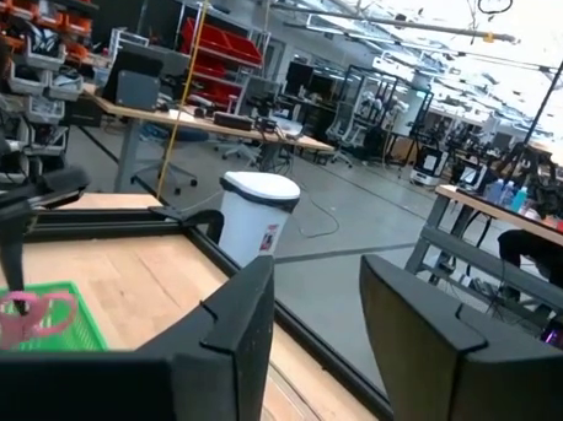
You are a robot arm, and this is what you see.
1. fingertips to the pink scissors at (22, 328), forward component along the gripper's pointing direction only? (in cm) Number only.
16.8
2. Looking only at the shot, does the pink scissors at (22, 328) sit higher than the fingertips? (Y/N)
N
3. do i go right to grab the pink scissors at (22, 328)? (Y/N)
N
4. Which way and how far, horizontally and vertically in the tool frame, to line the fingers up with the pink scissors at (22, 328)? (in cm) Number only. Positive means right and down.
(-21.8, 15.3)
